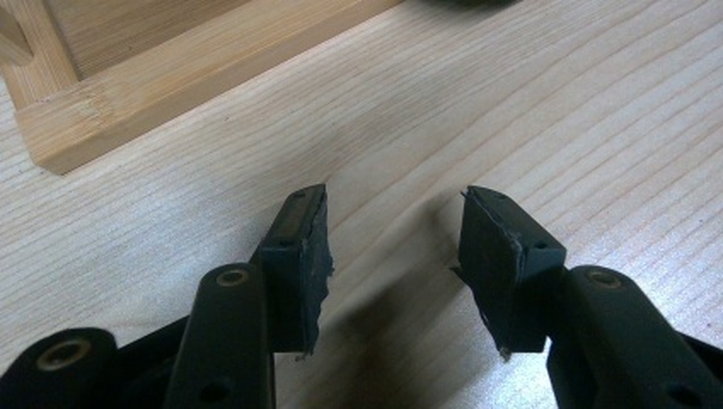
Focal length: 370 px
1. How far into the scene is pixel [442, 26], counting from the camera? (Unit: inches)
Approximately 5.3 in.
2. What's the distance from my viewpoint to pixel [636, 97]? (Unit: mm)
126 mm, roughly.
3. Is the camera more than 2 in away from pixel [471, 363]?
yep
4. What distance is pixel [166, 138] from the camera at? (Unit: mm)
The depth is 122 mm.
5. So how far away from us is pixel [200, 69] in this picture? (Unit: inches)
Estimated at 4.6 in.
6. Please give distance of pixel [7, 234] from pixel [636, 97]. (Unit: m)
I'd say 0.209 m.
